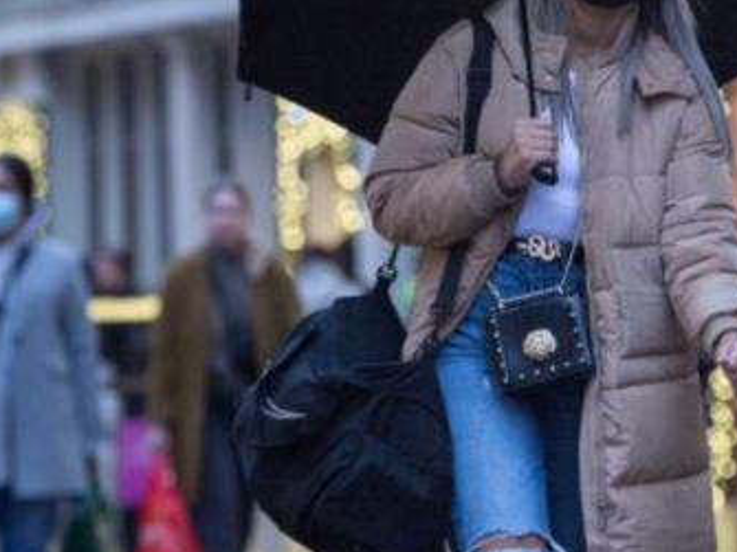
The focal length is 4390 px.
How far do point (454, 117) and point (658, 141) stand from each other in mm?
396

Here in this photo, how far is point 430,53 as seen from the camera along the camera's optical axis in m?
8.16

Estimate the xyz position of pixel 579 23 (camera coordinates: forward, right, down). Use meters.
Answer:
(8.05, 0.39, -0.46)

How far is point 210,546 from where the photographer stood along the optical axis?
52.0 ft

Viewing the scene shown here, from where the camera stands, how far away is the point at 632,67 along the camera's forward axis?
315 inches

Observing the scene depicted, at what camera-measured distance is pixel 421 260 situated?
8.32 meters

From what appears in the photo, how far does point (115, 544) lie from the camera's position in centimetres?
1909

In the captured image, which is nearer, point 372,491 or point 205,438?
point 372,491

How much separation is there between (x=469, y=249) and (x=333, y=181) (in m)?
28.0

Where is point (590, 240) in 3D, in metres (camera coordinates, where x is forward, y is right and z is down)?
(7.88, 0.40, -0.06)

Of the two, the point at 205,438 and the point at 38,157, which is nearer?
the point at 205,438

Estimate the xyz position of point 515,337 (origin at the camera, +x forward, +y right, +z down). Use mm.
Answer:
(7845, 263, 110)

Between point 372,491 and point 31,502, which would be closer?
point 372,491

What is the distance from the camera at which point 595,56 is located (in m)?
8.06

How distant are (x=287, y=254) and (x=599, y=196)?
93.4 ft

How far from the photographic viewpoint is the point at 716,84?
8.29 metres

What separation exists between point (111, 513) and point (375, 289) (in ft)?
39.4

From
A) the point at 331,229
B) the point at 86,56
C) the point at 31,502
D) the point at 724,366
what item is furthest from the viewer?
the point at 86,56

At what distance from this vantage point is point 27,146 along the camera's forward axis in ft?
145

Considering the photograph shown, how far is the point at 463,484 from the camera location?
25.8 ft

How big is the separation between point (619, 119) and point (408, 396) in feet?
2.07

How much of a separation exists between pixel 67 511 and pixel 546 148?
8.73 meters

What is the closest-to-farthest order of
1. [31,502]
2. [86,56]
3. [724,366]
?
1. [724,366]
2. [31,502]
3. [86,56]
